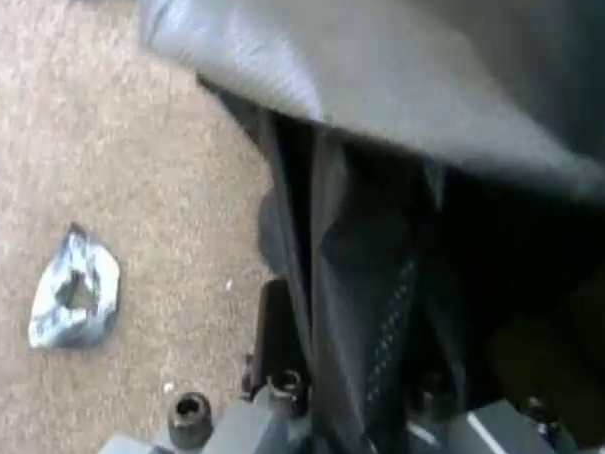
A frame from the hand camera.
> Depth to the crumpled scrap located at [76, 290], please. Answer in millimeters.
~309 mm
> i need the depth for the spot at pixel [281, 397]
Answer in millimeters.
~101 mm
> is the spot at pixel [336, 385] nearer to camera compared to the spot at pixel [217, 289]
Yes
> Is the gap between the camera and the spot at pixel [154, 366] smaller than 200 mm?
No
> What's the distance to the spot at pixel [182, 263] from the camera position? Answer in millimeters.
~334 mm
